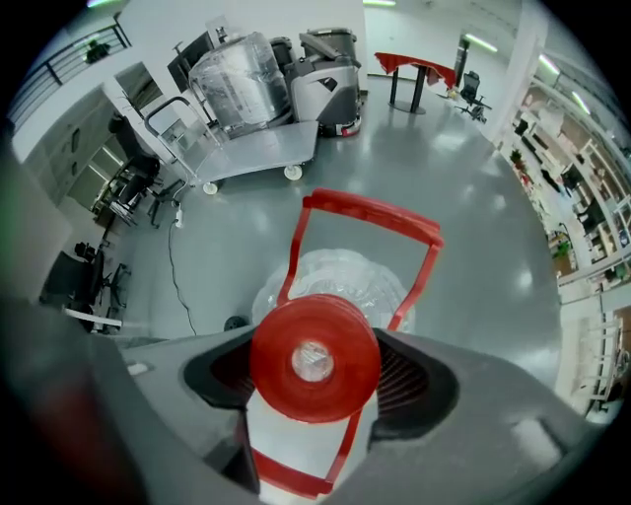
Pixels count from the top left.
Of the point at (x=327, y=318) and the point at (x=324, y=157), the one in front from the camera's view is the point at (x=327, y=318).
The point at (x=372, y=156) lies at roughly 1.030 m from the camera.
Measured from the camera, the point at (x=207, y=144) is 1.794 m away.
